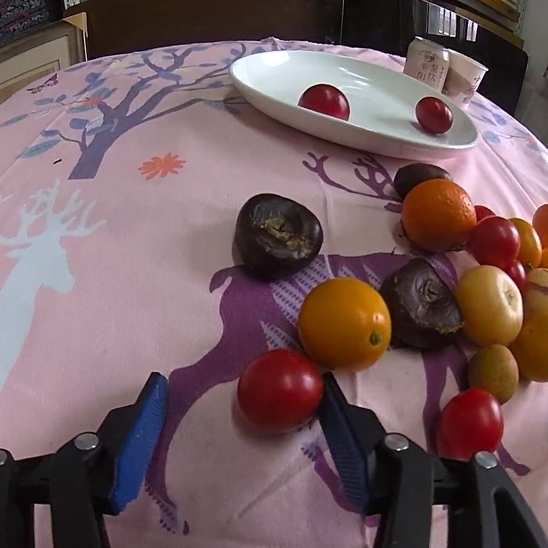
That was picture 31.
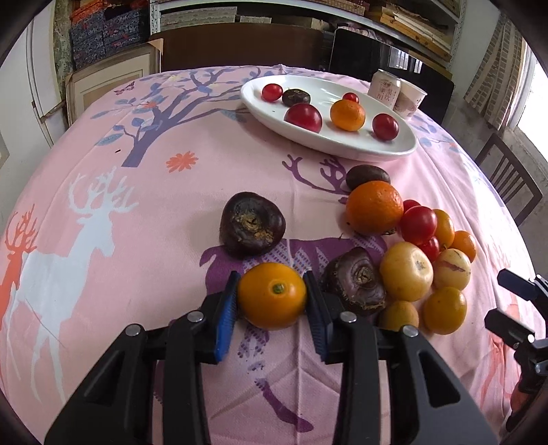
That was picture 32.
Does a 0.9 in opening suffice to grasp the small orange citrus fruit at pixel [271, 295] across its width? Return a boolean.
False

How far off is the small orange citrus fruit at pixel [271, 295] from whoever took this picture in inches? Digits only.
3.5

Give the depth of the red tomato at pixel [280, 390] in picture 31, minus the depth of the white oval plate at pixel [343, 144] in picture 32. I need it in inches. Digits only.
-2.8

